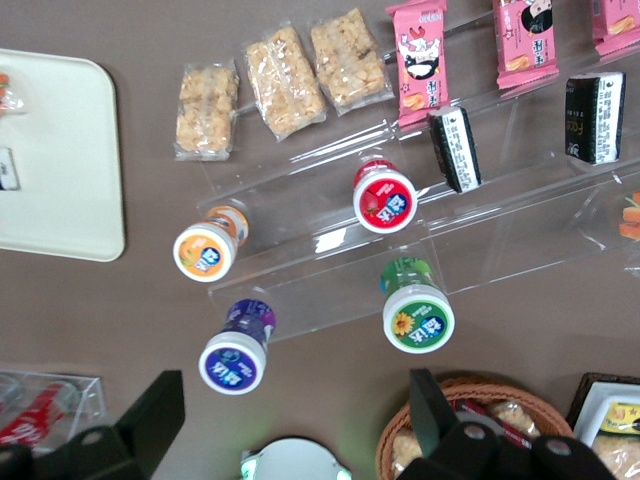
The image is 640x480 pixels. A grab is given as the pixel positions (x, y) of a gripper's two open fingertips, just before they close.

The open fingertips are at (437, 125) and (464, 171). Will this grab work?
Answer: No

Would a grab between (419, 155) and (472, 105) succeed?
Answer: Yes

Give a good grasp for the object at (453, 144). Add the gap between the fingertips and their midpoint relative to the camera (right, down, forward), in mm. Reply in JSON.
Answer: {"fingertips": [[424, 157], [478, 139]], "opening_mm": 51, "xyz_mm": [120, -87, 366]}

